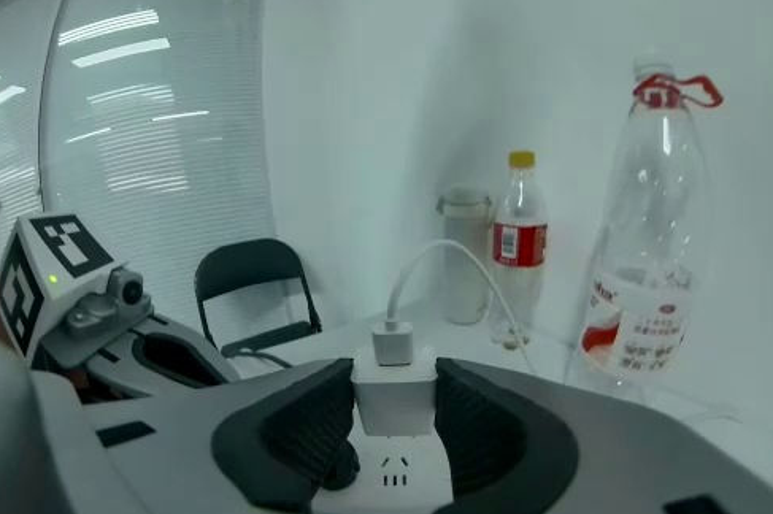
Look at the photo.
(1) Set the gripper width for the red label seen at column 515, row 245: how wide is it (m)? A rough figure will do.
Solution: Around 0.06 m across.
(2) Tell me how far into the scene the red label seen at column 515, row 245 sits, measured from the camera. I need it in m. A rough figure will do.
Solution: 0.25 m, roughly.
